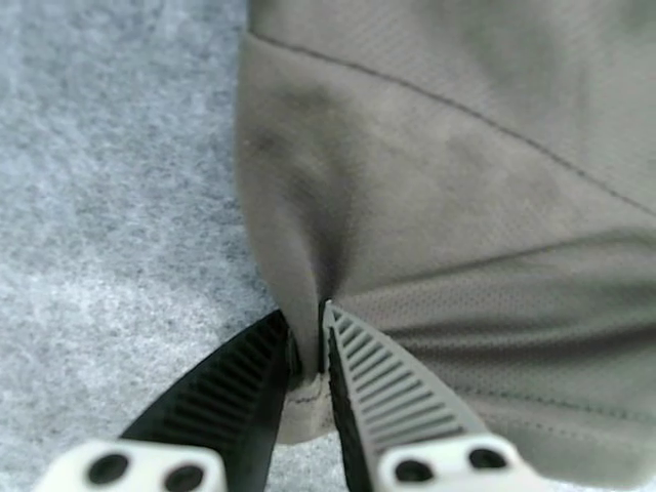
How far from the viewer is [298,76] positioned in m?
0.091

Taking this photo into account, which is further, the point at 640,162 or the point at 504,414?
the point at 504,414

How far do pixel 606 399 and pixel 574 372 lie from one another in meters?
0.015

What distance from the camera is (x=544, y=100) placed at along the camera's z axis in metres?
0.095

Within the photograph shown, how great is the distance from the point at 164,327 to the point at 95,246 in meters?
0.028

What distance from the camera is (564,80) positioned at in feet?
0.306

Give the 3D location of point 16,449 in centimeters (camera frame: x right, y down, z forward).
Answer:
(-10.0, 6.5, 14.9)

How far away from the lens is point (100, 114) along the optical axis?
0.315 feet

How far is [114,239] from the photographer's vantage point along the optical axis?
0.111m

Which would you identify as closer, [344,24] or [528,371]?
[344,24]

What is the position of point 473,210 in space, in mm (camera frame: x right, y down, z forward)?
(33, -8, 106)

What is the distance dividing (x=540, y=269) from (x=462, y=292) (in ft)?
0.064

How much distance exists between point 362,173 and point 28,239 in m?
0.080

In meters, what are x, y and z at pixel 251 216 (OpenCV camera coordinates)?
(-0.017, -0.007, 0.106)

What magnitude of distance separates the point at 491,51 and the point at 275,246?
2.41 inches

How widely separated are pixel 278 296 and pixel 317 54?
5.7cm

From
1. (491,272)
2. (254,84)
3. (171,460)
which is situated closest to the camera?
(171,460)

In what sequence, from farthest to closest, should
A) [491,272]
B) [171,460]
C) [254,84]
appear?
[491,272] → [254,84] → [171,460]

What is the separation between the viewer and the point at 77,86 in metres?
0.093

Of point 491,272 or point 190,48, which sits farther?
point 491,272

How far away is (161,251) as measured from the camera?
0.113m

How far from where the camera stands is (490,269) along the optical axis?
0.377 feet

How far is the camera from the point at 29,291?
11.8 cm
